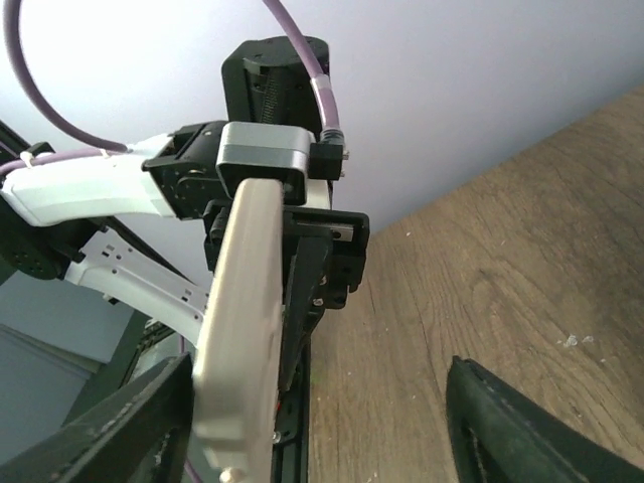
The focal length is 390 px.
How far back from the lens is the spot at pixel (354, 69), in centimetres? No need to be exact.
63 cm
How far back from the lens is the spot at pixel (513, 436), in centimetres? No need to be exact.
6 cm
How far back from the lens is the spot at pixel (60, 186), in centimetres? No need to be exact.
35 cm
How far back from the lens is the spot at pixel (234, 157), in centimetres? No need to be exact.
18 cm
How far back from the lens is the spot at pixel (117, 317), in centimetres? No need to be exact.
343 cm
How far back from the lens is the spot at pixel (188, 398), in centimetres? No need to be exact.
9 cm
